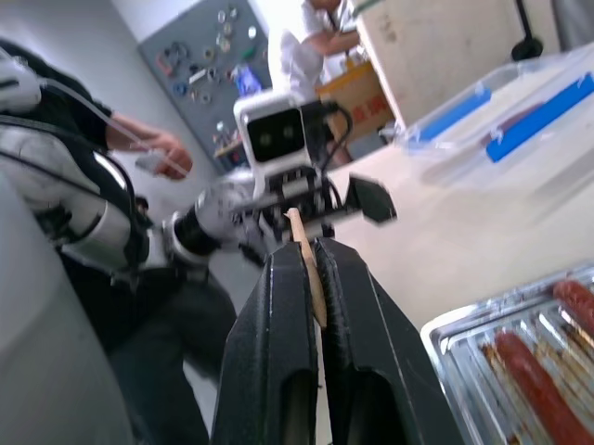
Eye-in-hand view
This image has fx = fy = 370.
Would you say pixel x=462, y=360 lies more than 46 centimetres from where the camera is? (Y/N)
N.
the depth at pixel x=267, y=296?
Estimated at 6.8 centimetres.
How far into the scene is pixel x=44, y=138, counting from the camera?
It's about 29.9 centimetres away.
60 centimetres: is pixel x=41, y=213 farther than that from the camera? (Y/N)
N.
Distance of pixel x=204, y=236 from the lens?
Around 37.4 centimetres.
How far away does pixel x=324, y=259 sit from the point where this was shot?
Estimated at 8.3 centimetres.
